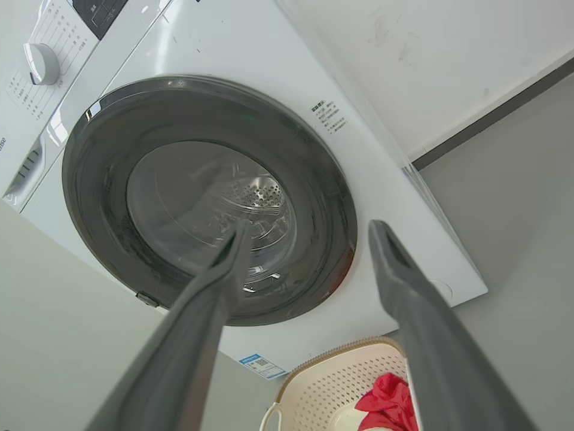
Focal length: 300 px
2.5 cm: is the control knob at (41, 61) wider than that?
Answer:
yes
What's the distance to the control knob at (41, 61) from the camera position, in cm?
Answer:
38.4 cm
